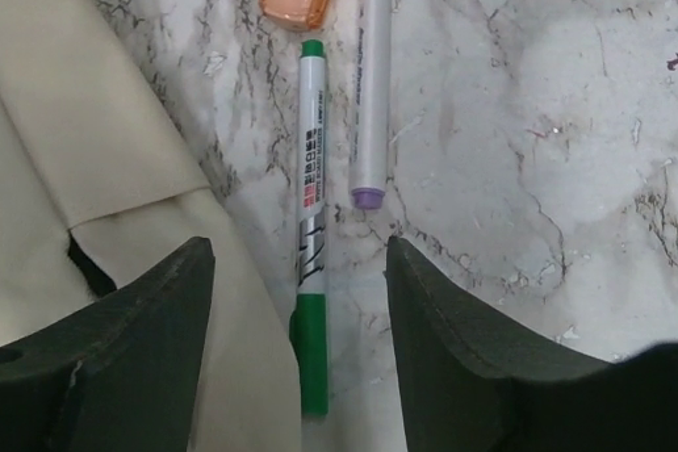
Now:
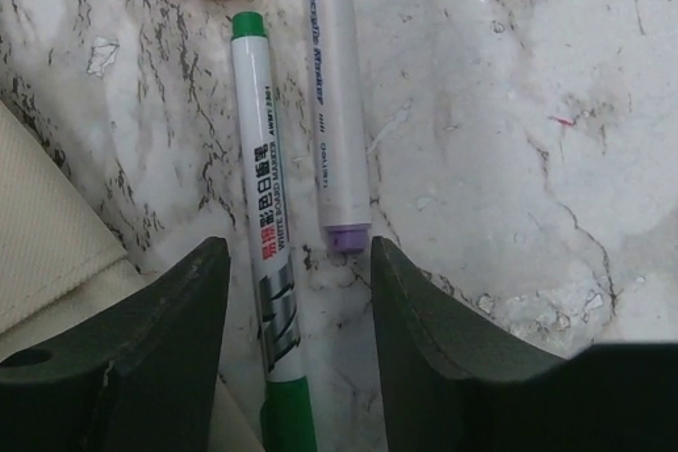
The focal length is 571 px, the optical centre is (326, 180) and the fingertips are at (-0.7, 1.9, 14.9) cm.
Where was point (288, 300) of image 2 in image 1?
[319, 237]
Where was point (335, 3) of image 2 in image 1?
[376, 37]
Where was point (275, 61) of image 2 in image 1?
[330, 74]
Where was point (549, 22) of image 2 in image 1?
[534, 62]
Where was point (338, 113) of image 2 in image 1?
[368, 113]
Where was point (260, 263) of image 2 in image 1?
[301, 210]
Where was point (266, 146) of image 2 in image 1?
[313, 130]
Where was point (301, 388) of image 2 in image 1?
[320, 302]
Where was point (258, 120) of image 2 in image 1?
[311, 113]
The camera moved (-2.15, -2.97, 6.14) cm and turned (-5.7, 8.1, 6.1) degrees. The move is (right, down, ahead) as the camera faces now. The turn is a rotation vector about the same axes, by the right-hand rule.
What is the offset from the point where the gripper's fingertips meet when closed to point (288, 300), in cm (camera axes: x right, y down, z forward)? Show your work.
Same point in image 1: (319, 237)
Lens distortion: small
Corrected for the turn = (319, 237) rotated by (5.7, -8.1, -6.1) degrees = (241, 185)
Parallax in y = 185 - 300 = -115 px
Pixels from centre = 185 - 180 = 5 px
Depth = (focal length * move down - pixels from centre * move ahead) / parallax = (571 * (-2.97) - 5 * 6.14) / (-115) = (-1695.87 - 30.7) / (-115) = -1726.57 / (-115) = 15.0 cm
Right of the camera = (x - centre x) * depth / focal length = (288 - 326) * 15.0 / 571 = -1.0 cm
Down from the camera = (y - centre y) * depth / focal length = (300 - 180) * 15.0 / 571 = 3.2 cm
Offset = (right, down, depth) - fingertips = (-1.0, 3.2, 15.0) - (-0.7, 1.9, 14.9) = (-0.3, 1.3, 0.1) cm
Between the fingers? yes
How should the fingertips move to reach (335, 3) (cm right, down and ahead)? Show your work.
Same point in image 1: (376, 37)
Lens distortion: small
Corrected for the turn = (376, 37) rotated by (5.7, -8.1, -6.1) degrees = (276, -25)
Parallax in x = 276 - 335 = -59 px
Pixels from centre = 276 - 326 = -50 px
Depth = (focal length * move right - pixels from centre * move ahead) / parallax = (571 * (-2.15) - (-50) * 6.14) / (-59) = (-1227.65 - (-307)) / (-59) = -920.65 / (-59) = 15.6 cm
Right of the camera = (x - centre x) * depth / focal length = (335 - 326) * 15.6 / 571 = 0.2 cm
Down from the camera = (y - centre y) * depth / focal length = (3 - 180) * 15.6 / 571 = -4.8 cm
Offset = (right, down, depth) - fingertips = (0.2, -4.8, 15.6) - (-0.7, 1.9, 14.9) = (0.9, -6.7, 0.7) cm
Between the fingers? no
